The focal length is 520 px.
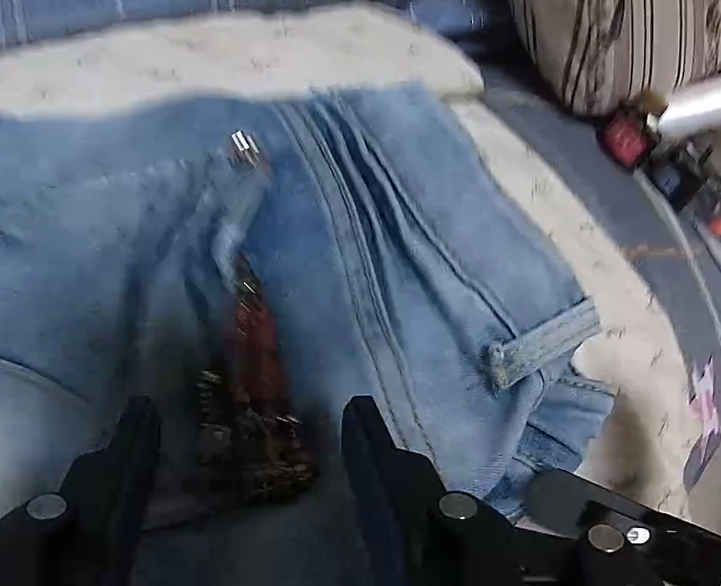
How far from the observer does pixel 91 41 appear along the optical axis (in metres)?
0.283

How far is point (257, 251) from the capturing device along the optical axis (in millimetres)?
162

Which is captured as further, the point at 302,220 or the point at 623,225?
the point at 623,225

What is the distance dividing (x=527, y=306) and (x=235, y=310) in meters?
0.098

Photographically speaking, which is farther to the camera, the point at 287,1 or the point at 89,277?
the point at 287,1

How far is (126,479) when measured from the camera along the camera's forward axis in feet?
0.254

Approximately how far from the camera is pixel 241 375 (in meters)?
0.141

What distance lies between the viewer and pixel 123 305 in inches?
5.58

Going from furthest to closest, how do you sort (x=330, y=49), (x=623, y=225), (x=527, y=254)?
(x=623, y=225) → (x=330, y=49) → (x=527, y=254)

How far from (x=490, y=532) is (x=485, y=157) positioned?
31.8cm

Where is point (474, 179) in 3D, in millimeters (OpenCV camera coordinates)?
(46, -43, 196)

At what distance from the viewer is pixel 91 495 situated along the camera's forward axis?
72 mm

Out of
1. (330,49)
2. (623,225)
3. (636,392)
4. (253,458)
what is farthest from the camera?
(623,225)

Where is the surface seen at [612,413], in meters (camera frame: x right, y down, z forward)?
(0.157, 0.072, 0.283)

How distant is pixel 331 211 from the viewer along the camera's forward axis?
0.573 feet

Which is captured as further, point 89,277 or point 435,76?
point 435,76

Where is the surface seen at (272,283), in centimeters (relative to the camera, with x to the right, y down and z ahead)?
(-2.7, -0.3, 15.8)

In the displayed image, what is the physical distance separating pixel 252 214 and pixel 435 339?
0.072 m

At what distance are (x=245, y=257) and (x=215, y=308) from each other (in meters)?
0.020

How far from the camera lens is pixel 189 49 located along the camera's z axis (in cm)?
30.6

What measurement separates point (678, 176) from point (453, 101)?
1.006 feet

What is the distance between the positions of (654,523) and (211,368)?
14.3cm

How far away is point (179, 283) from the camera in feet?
0.488
